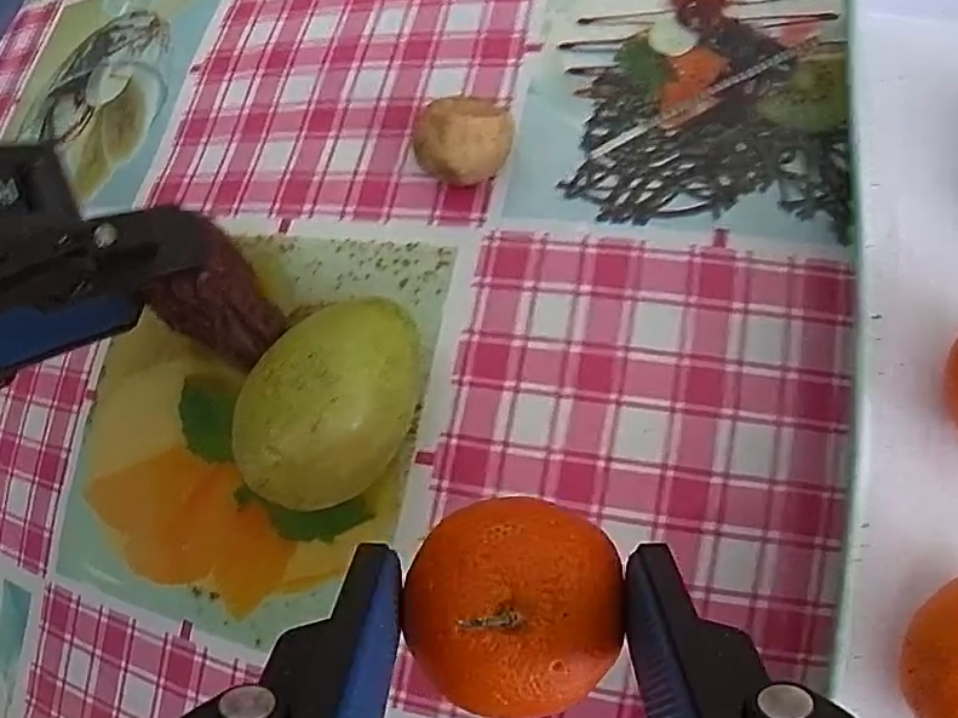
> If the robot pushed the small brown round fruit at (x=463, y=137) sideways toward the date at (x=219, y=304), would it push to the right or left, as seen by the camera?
Left.
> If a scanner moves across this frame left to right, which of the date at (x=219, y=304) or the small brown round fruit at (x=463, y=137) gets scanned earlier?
The date.
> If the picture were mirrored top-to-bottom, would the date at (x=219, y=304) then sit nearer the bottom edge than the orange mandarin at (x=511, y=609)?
Yes.
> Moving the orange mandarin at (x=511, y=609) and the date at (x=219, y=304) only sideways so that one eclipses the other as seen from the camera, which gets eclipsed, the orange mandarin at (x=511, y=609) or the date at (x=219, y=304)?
The date.
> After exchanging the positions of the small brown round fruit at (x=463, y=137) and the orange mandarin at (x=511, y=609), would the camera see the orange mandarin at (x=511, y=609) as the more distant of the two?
Yes.
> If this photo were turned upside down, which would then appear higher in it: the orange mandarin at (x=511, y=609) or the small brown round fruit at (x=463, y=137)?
The orange mandarin.
